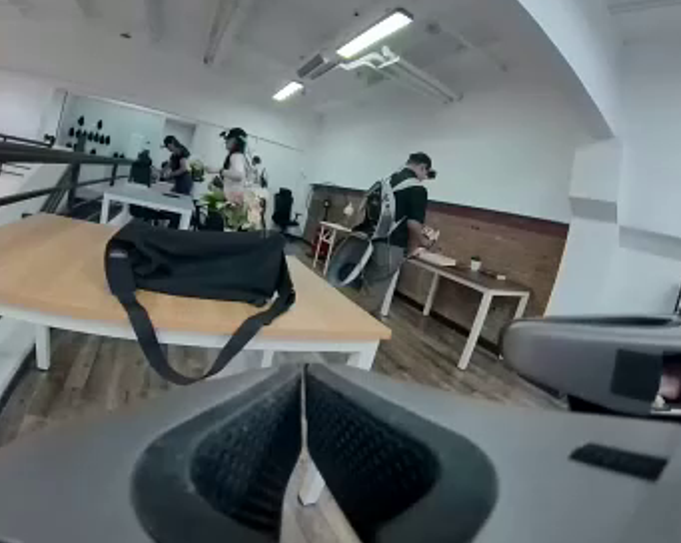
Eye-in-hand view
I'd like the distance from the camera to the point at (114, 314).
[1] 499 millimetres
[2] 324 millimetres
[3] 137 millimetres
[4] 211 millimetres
1
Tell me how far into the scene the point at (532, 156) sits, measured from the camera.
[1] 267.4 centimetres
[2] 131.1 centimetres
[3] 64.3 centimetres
1
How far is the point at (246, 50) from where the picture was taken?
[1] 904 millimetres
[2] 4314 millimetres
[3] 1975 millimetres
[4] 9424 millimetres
2
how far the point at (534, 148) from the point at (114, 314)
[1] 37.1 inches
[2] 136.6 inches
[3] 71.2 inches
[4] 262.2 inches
2
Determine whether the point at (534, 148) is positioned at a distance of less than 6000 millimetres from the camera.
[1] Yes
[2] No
1
